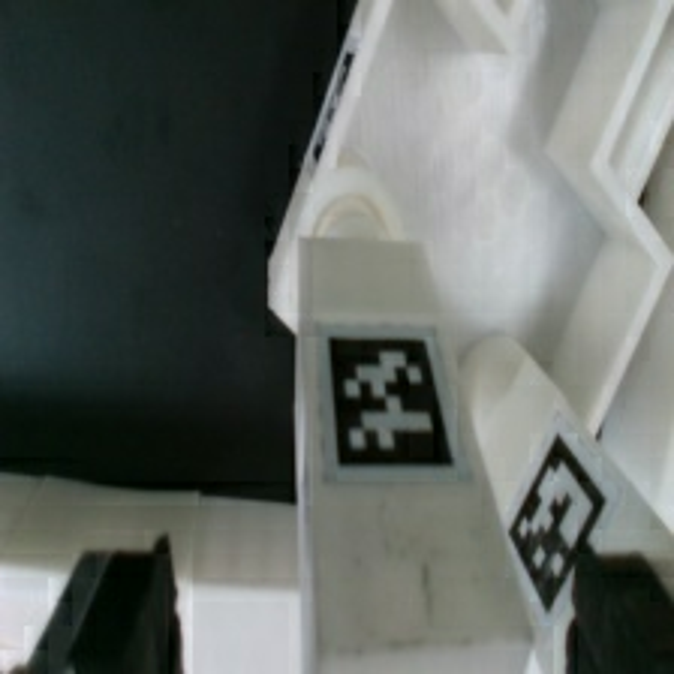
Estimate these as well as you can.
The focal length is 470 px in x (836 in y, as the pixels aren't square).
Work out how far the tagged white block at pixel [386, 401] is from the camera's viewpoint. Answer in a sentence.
I'd estimate 8.4 cm.
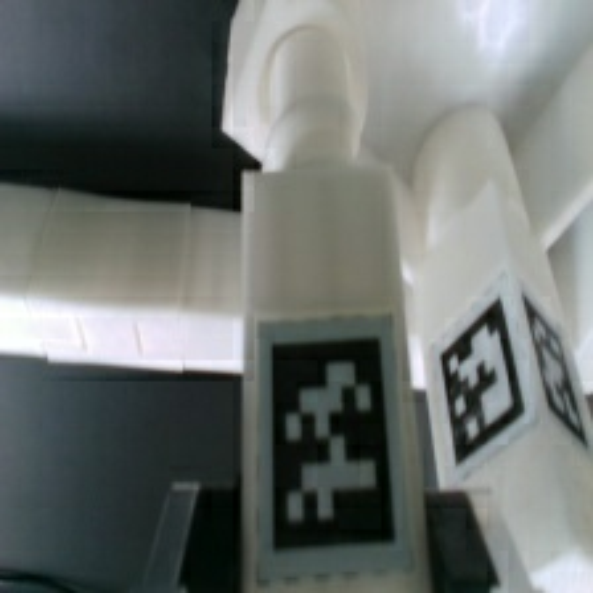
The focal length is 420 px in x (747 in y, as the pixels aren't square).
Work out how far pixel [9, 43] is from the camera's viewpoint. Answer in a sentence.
I'd estimate 13.5 cm.
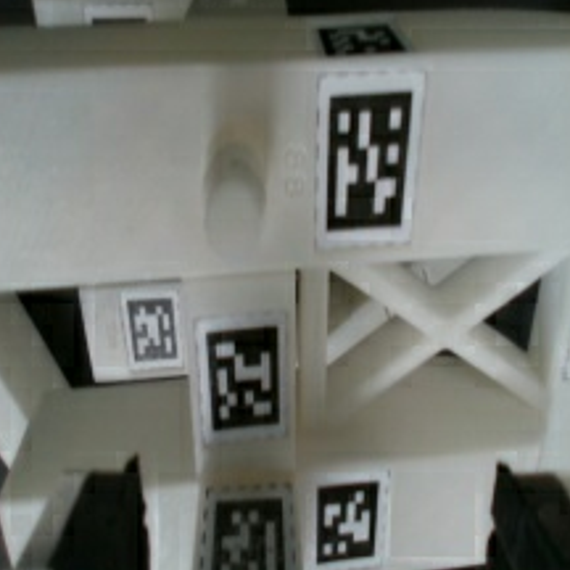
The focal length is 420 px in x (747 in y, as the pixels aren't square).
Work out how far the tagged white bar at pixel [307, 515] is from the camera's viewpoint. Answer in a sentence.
I'd estimate 13.6 cm.
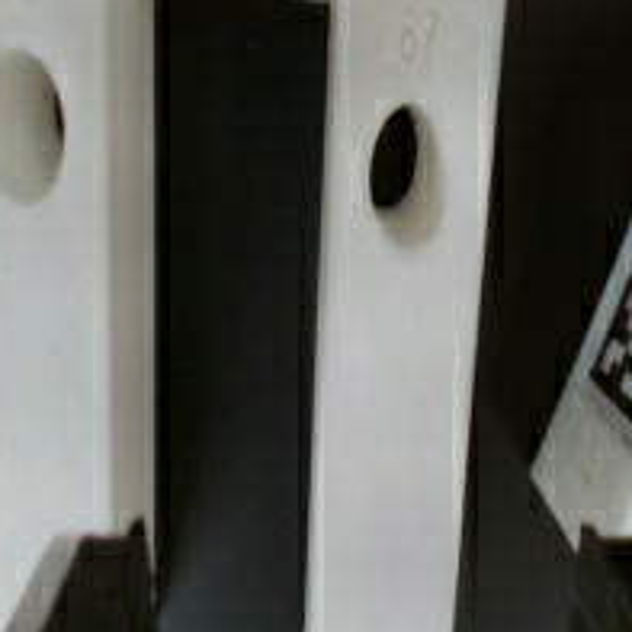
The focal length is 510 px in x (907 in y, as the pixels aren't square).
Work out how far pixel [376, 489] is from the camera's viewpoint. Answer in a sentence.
I'd estimate 10.2 cm.
